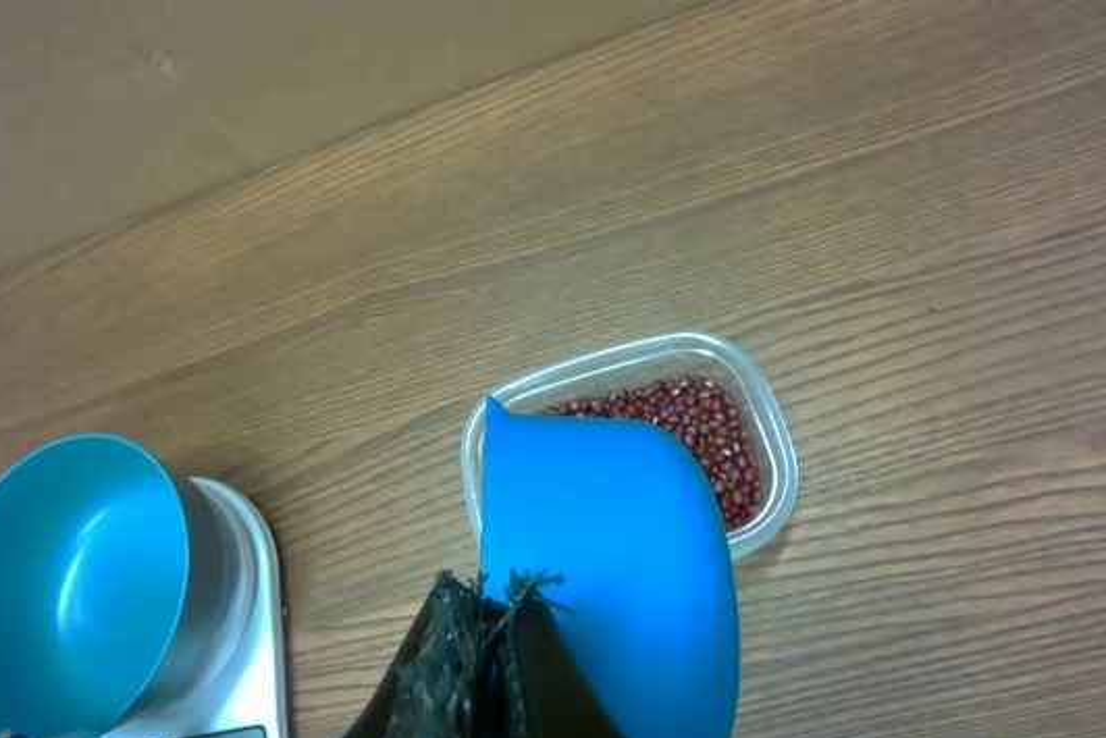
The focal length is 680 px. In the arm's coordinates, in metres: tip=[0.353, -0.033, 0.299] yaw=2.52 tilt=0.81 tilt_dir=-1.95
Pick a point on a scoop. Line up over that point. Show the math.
Scoop: at (603, 562)
Going straight down, the gripper lands at: (639, 619)
Error right in the picture ≈ 0.015 m, ignoring height (the point only appears left of the landing spot because of the viewpoint)
Error up in the picture ≈ 0.006 m
Picture right, in the arm's axes = (cos(yaw), sin(yaw)) = (cos(2.52), sin(2.52)) = (-0.813, 0.582)
Picture up, in the arm's axes = (-sin(yaw), cos(yaw)) = (-0.582, -0.813)
Move = error right · picture right + error up · picture up = 0.015 · (-0.813, 0.582) + 0.006 · (-0.582, -0.813) = (-0.016, 0.004) m
New position = tip + move = (0.353, -0.033) + (-0.016, 0.004) = (0.337, -0.029) m
Distance to move = √((-0.016)² + 0.004²) = 0.016 m
Lined up to begin with (within 0.02 m)? 0.016 < 0.02, so yes
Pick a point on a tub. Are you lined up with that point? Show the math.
Tub: at (782, 468)
Going straight down, the gripper lands at: (639, 619)
Error right in the picture ≈ 0.075 m
Error up in the picture ≈ 0.066 m
Picture right, in the arm's axes = (cos(yaw), sin(yaw)) = (cos(2.52), sin(2.52)) = (-0.813, 0.582)
Picture up, in the arm's axes = (-sin(yaw), cos(yaw)) = (-0.582, -0.813)
Move = error right · picture right + error up · picture up = 0.075 · (-0.813, 0.582) + 0.066 · (-0.582, -0.813) = (-0.099, -0.010) m
New position = tip + move = (0.353, -0.033) + (-0.099, -0.010) = (0.254, -0.043) m
Distance to move = √((-0.099)² + (-0.010)²) = 0.100 m
Lined up (within 0.02 m)? 0.100 ≥ 0.02, so no
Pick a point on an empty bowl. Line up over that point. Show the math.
Empty bowl: at (53, 583)
Going straight down, the gripper lands at: (639, 619)
Error right in the picture ≈ -0.361 m
Error up in the picture ≈ 0.017 m
Picture right, in the arm's axes = (cos(yaw), sin(yaw)) = (cos(2.52), sin(2.52)) = (-0.813, 0.582)
Picture up, in the arm's axes = (-sin(yaw), cos(yaw)) = (-0.582, -0.813)
Move = error right · picture right + error up · picture up = -0.361 · (-0.813, 0.582) + 0.017 · (-0.582, -0.813) = (0.284, -0.224) m
New position = tip + move = (0.353, -0.033) + (0.284, -0.224) = (0.637, -0.257) m
Distance to move = √(0.284² + (-0.224)²) = 0.362 m
Lined up to begin with (within 0.02 m)? 0.362 ≥ 0.02, so no
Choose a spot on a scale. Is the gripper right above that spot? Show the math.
Scale: at (250, 603)
Going straight down, the gripper lands at: (639, 619)
Error right in the picture ≈ -0.230 m
Error up in the picture ≈ 0.006 m
Picture right, in the arm's axes = (cos(yaw), sin(yaw)) = (cos(2.52), sin(2.52)) = (-0.813, 0.582)
Picture up, in the arm's axes = (-sin(yaw), cos(yaw)) = (-0.582, -0.813)
Move = error right · picture right + error up · picture up = -0.230 · (-0.813, 0.582) + 0.006 · (-0.582, -0.813) = (0.183, -0.139) m
New position = tip + move = (0.353, -0.033) + (0.183, -0.139) = (0.536, -0.172) m
Distance to move = √(0.183² + (-0.139)²) = 0.230 m
Lined up (within 0.02 m)? 0.230 ≥ 0.02, so no
